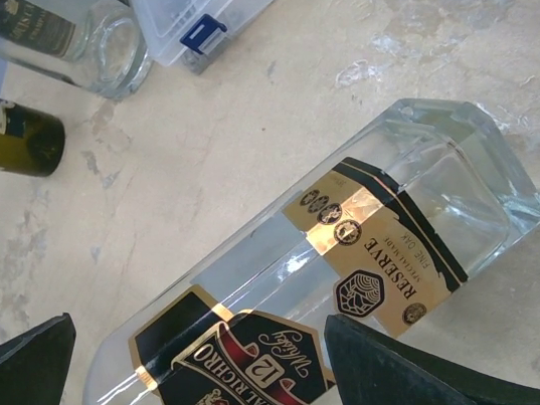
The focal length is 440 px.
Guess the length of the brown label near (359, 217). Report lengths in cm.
6.0

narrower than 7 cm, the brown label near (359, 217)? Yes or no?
Yes

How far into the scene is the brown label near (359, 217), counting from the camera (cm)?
14.1

